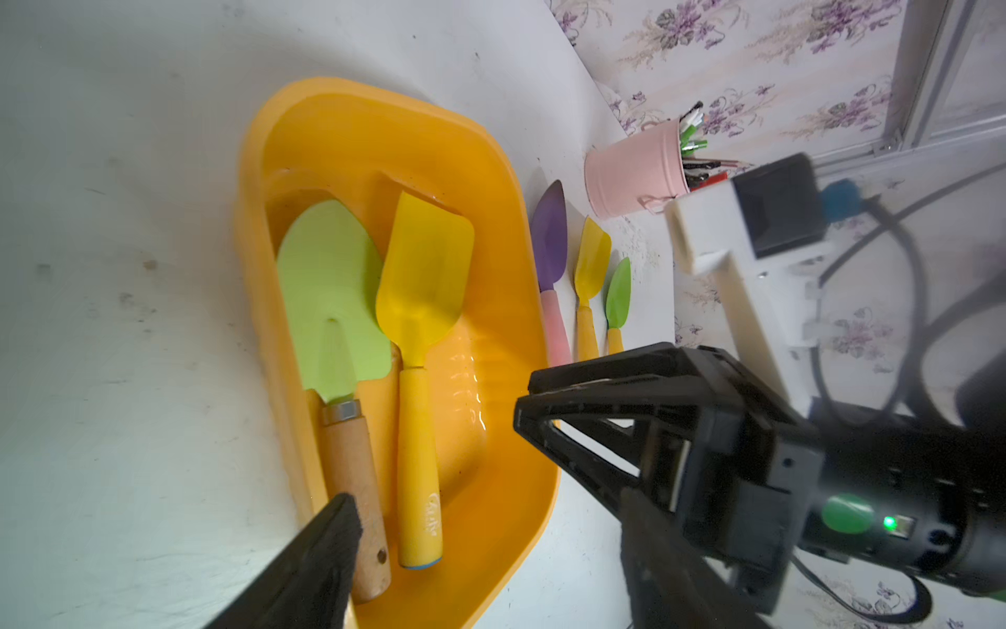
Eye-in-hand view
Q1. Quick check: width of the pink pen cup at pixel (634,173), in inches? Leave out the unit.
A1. 4.5

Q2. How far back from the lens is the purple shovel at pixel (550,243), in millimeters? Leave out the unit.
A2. 379

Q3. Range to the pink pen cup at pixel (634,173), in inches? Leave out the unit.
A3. 17.1

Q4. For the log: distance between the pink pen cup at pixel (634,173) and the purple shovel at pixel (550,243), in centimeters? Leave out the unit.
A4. 15.3

